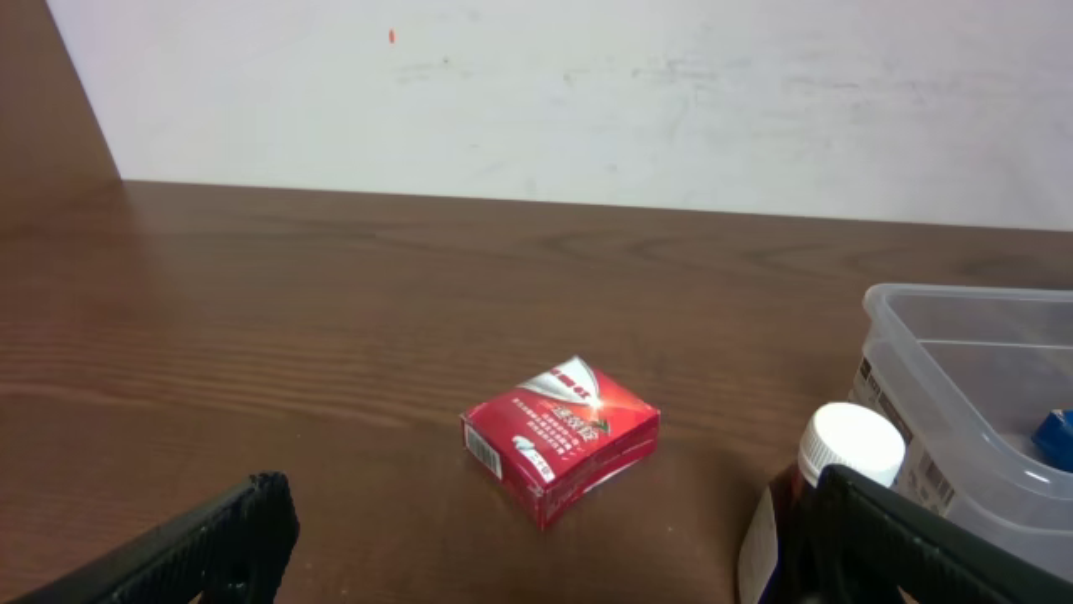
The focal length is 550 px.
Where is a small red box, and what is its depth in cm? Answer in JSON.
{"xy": [560, 433], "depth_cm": 27.9}
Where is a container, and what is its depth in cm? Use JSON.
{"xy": [1008, 366], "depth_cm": 30.9}
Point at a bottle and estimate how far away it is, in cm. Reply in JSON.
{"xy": [850, 437], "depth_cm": 18.3}
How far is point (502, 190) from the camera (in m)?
0.637
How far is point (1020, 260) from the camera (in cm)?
53.3
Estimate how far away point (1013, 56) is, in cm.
51.1
